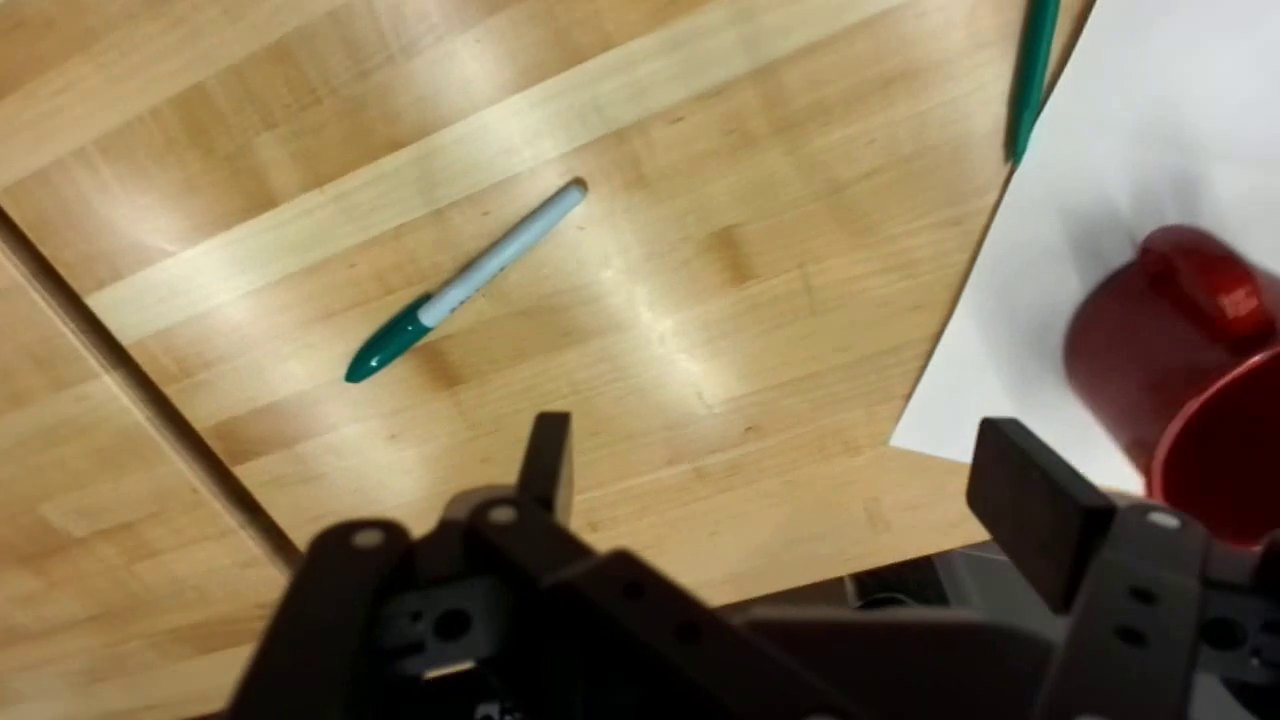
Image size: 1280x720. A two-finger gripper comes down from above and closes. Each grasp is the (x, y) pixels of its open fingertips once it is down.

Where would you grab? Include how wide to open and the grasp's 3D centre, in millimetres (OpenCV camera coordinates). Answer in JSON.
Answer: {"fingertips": [[429, 259], [487, 318]], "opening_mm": 34, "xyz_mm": [-76, -30, 305]}

